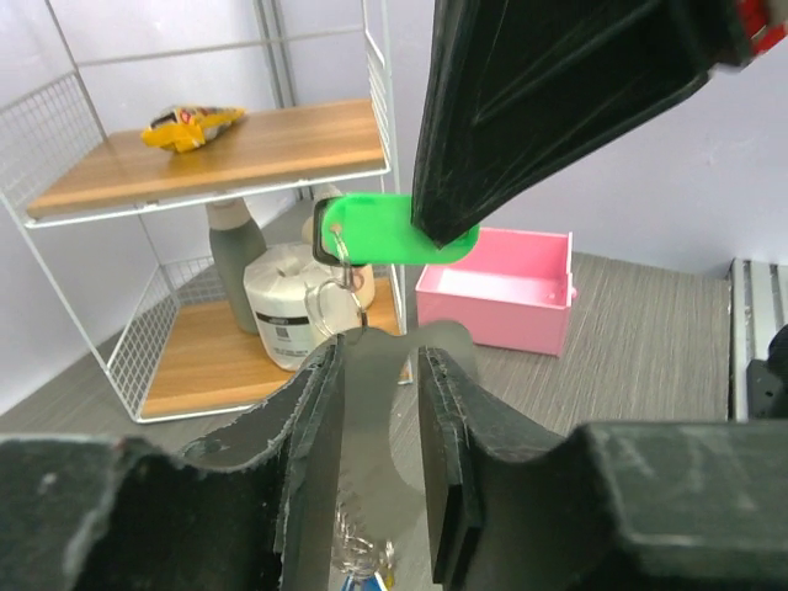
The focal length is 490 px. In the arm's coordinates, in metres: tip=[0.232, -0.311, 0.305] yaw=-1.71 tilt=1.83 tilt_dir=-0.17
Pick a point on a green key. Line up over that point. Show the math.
Green key: at (373, 227)
Going straight down, the gripper lands: below the image
Gap right in the image ≈ 0.000 m
Gap up in the image ≈ 0.018 m
Image right, in the arm's axes = (cos(yaw), sin(yaw)) = (cos(-1.71), sin(-1.71)) = (-0.139, -0.990)
Image up, in the arm's axes = (-sin(yaw), cos(yaw)) = (0.990, -0.139)
Move = gap right * image right + gap up * image up = 0.000 * (-0.139, -0.990) + 0.018 * (0.990, -0.139) = (0.018, -0.003) m
New position = tip + move = (0.232, -0.311) + (0.018, -0.003) = (0.250, -0.314) m
Distance to move = sqrt(0.018^2 + (-0.003)^2) = 0.018 m
Lined up before the move (within 0.02 m)? 0.018 < 0.02, so yes
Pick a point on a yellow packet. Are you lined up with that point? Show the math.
Yellow packet: at (181, 128)
Going straight down, the gripper lands: below the image
Gap right in the image ≈ -0.184 m
Gap up in the image ≈ 0.326 m
Image right, in the arm's axes = (cos(yaw), sin(yaw)) = (cos(-1.71), sin(-1.71)) = (-0.139, -0.990)
Image up, in the arm's axes = (-sin(yaw), cos(yaw)) = (0.990, -0.139)
Move = gap right * image right + gap up * image up = -0.184 * (-0.139, -0.990) + 0.326 * (0.990, -0.139) = (0.348, 0.137) m
New position = tip + move = (0.232, -0.311) + (0.348, 0.137) = (0.580, -0.174) m
Distance to move = sqrt(0.348^2 + 0.137^2) = 0.374 m
Lined up (within 0.02 m)? 0.374 >= 0.02, so no
